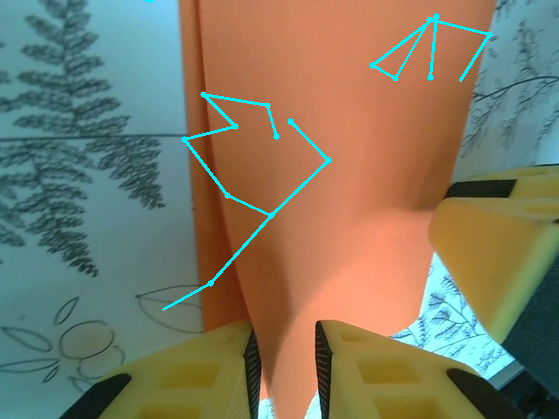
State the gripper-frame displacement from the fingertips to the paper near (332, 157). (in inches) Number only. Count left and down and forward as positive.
-0.5, -1.7, 0.8
